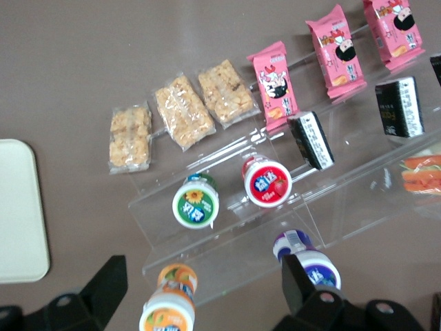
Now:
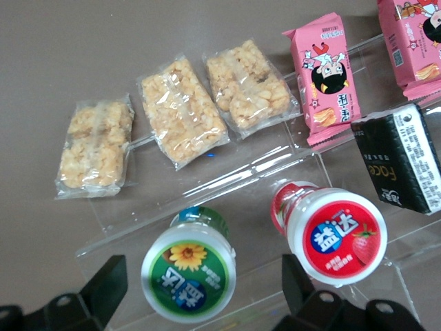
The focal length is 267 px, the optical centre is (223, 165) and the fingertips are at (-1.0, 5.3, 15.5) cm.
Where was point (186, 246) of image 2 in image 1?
[193, 191]
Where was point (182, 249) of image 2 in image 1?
[191, 193]
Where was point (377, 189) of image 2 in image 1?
[302, 158]
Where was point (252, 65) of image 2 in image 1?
[228, 78]
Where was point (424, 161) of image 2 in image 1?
[318, 142]
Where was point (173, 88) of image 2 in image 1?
[177, 97]
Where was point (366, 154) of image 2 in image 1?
[294, 137]
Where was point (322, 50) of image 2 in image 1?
[271, 70]
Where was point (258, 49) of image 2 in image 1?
[232, 67]
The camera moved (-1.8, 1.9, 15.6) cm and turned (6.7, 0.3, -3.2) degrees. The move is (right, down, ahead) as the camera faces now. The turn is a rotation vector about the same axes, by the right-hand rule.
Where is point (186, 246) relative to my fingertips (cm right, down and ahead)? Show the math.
In image 1: (193, 191)
Lens distortion: small
Without the rotation = (193, 191) rotated by (-6.7, -0.3, 3.2) degrees = (189, 221)
Parallax in y = 221 - 246 = -25 px
Pixels from centre = 221 - 165 = 56 px
Depth = (focal length × move down - pixels from centre × move ahead) / parallax = (267 × 1.9 - 56 × 15.6) / (-25) = (507.3 - 873.6) / (-25) = -366.3 / (-25) = 14.7 cm
Right of the camera = (x - centre x) × depth / focal length = (186 - 223) × 14.7 / 267 = -2.0 cm
Down from the camera = (y - centre y) × depth / focal length = (246 - 165) × 14.7 / 267 = 4.5 cm
Offset = (right, down, depth) - fingertips = (-2.0, 4.5, 14.7) - (-1.0, 5.3, 15.5) = (-1.0, -0.8, -0.8) cm
Between the fingers? yes
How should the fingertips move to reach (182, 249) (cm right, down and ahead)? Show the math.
In image 1: (191, 193)
Lens distortion: small
Without the rotation = (191, 193) rotated by (-6.7, -0.3, 3.2) degrees = (187, 223)
Parallax in y = 223 - 249 = -26 px
Pixels from centre = 223 - 165 = 58 px
Depth = (focal length × move down - pixels from centre × move ahead) / parallax = (267 × 1.9 - 58 × 15.6) / (-26) = (507.3 - 904.8) / (-26) = -397.5 / (-26) = 15.3 cm
Right of the camera = (x - centre x) × depth / focal length = (182 - 223) × 15.3 / 267 = -2.3 cm
Down from the camera = (y - centre y) × depth / focal length = (249 - 165) × 15.3 / 267 = 4.8 cm
Offset = (right, down, depth) - fingertips = (-2.3, 4.8, 15.3) - (-1.0, 5.3, 15.5) = (-1.3, -0.5, -0.2) cm
Between the fingers? yes
